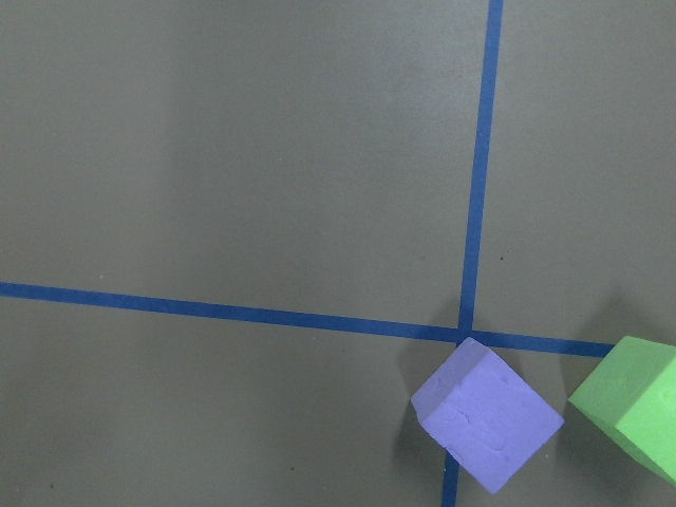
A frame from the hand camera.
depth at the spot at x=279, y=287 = 0.346m
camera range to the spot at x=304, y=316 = 0.345m
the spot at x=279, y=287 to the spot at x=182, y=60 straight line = 0.180m
